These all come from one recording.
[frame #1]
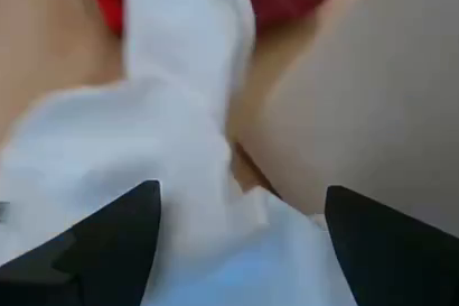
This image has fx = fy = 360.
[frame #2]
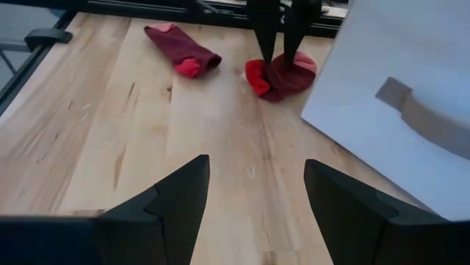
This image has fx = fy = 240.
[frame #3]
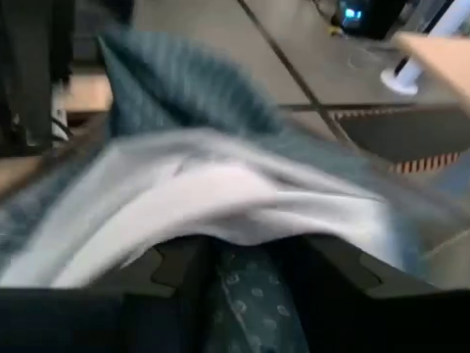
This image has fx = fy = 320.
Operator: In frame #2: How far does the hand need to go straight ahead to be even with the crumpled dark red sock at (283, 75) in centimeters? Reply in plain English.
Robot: The remaining forward travel before the fingers are even with the crumpled dark red sock at (283, 75) is 26.9 cm.
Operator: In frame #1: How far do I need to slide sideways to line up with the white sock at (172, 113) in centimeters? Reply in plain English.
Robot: Relative to the jaws, the side-to-side position of the white sock at (172, 113) is 2.2 cm left.
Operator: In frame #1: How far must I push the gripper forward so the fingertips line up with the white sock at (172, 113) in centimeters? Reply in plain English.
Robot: Ignoring sideways offset, the white sock at (172, 113) is ahead of the fingertips along the approach axis by 3.0 cm.
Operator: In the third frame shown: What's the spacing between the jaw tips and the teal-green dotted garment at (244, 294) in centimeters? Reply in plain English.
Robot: The separation between the fingertips and the teal-green dotted garment at (244, 294) measures 2.2 cm.
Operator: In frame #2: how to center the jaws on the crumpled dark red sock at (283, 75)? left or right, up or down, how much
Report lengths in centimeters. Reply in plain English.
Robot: For the TCP to aim directly at the crumpled dark red sock at (283, 75), the required in-plane correction is 6.2 cm right and 1.1 cm up.
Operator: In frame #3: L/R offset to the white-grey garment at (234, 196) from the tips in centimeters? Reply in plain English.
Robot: The left/right displacement of the white-grey garment at (234, 196) relative to the tool tip is 0.4 cm left.
